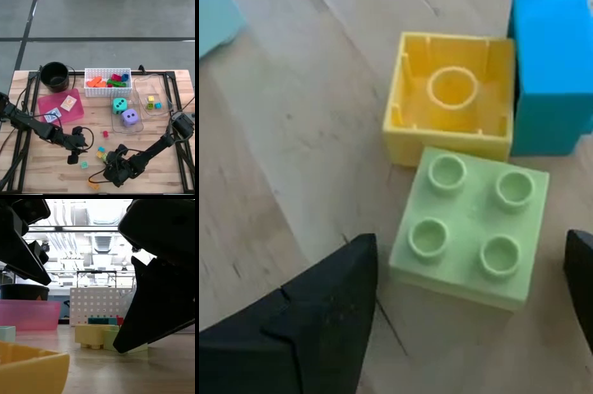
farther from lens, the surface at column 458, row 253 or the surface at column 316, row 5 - the surface at column 316, row 5
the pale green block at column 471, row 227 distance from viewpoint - 3.7 inches
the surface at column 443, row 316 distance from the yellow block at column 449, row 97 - 2.3 inches
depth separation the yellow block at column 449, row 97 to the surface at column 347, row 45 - 1.2 inches
